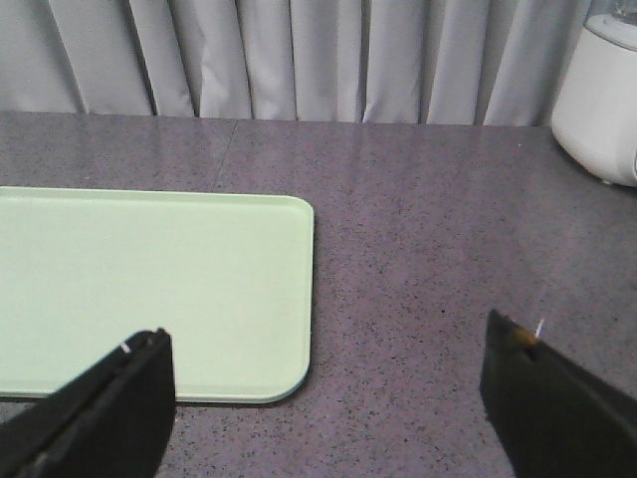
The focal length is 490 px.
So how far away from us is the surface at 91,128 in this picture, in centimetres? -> approx. 71.1 centimetres
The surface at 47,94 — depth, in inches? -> approx. 29.4 inches
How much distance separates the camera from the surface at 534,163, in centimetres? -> approx. 66.2 centimetres
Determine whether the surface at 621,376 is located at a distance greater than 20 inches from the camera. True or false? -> false
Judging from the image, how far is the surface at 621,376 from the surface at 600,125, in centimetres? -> approx. 33.1 centimetres
